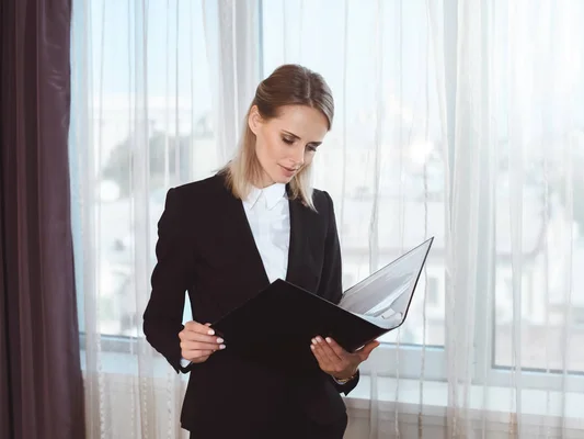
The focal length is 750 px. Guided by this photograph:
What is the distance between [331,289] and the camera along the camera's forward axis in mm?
1555

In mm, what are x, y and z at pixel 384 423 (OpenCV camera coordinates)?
(245, 541, 1989)

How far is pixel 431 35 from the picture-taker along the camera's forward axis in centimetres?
188

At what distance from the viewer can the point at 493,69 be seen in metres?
1.83

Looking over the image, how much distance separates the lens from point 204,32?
208cm

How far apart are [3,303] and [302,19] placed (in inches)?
47.9

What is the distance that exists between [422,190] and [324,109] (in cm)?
61

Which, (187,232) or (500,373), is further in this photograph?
(500,373)

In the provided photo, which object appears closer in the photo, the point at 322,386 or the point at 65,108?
the point at 322,386

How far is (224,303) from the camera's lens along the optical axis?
1.40m

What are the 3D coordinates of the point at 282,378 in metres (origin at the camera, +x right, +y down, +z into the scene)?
(-0.02, 0.30, 1.42)

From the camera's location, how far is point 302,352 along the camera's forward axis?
4.39 feet

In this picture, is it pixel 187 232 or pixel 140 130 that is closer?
pixel 187 232

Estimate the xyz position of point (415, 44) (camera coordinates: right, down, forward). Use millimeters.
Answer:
(317, -448, 1915)

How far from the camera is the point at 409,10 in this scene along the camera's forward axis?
1915 mm

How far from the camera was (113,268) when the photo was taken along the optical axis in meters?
2.24

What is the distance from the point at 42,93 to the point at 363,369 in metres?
1.20

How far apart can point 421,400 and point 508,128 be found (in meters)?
0.73

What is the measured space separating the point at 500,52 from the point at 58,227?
1.33 metres

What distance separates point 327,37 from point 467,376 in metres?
0.95

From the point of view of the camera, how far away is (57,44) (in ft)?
7.15
